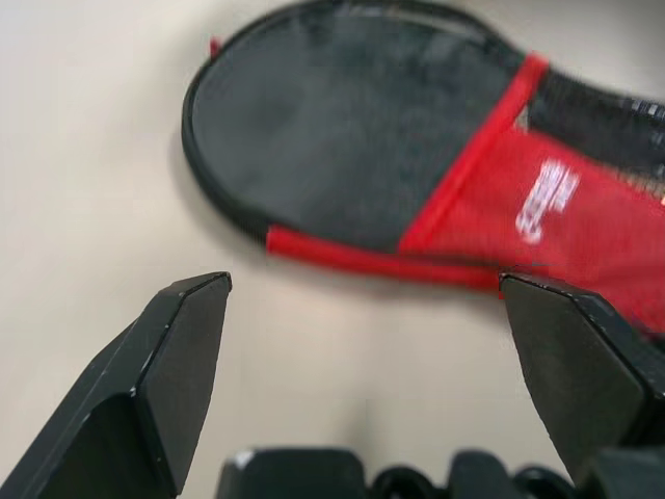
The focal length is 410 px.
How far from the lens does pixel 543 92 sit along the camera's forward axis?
0.20 metres

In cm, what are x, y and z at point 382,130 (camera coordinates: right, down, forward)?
(2.4, -5.9, 19.9)

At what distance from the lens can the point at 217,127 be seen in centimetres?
20.4

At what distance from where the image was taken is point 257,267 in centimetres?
17.3

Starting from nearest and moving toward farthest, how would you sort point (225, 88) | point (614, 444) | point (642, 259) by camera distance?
point (614, 444) → point (642, 259) → point (225, 88)

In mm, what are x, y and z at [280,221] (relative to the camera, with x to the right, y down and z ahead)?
(-22, -12, 174)

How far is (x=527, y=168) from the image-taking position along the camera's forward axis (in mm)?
177

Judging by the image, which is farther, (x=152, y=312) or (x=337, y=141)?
(x=337, y=141)

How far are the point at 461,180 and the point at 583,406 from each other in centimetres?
12.4

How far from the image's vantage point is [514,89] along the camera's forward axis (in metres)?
0.21

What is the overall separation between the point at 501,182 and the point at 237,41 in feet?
0.54

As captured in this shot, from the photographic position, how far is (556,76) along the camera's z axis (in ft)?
0.69

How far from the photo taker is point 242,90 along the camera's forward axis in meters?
0.21

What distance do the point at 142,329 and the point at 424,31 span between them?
232 mm

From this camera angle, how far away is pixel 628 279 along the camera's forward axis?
149 millimetres

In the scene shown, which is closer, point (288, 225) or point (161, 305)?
point (161, 305)

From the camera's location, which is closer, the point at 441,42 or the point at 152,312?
the point at 152,312

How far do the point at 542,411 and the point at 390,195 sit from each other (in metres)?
0.11

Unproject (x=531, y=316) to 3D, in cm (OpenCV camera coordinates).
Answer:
(4.3, 1.4, 8.9)

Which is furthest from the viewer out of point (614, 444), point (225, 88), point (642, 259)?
point (225, 88)

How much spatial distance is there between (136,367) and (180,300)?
0.62 inches

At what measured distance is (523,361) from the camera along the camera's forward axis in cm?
9.1

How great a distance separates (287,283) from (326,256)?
20 millimetres
